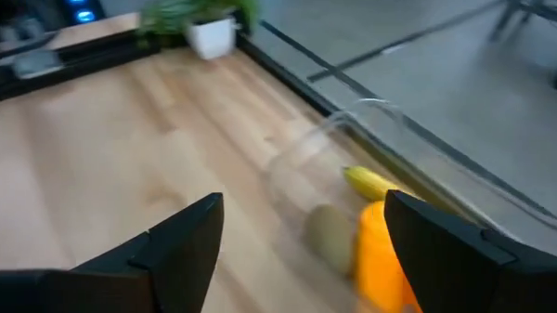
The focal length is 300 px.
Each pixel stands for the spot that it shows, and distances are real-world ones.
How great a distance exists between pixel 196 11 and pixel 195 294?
48.1cm

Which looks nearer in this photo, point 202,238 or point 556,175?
point 202,238

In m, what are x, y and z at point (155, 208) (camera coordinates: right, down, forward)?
(-0.137, 0.058, 0.338)

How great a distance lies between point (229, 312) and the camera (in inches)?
10.66

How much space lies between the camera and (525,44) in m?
2.339

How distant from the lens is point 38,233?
0.313 m

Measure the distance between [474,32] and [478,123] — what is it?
120.3 centimetres

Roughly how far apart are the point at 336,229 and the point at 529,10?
3073 millimetres

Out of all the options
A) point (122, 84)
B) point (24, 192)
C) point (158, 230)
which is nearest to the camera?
point (158, 230)

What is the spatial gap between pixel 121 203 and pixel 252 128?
19.0 centimetres

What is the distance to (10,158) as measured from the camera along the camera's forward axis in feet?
1.238

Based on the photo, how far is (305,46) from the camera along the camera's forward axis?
222.4 centimetres

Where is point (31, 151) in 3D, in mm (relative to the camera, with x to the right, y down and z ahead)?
(-315, -6, 385)

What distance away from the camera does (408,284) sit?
0.807 ft

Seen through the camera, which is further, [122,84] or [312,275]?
[122,84]

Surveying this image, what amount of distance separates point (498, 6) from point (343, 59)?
1886 mm

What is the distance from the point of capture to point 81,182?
14.04 inches

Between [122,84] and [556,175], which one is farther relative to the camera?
[556,175]

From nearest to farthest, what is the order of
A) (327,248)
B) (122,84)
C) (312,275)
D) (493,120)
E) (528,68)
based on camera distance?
(327,248) < (312,275) < (122,84) < (493,120) < (528,68)

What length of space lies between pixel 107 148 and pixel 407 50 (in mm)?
2343

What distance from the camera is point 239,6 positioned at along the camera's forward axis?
50.3 centimetres

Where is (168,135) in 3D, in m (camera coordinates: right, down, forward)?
(-0.150, -0.029, 0.414)

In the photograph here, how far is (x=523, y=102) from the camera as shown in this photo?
188.4 centimetres
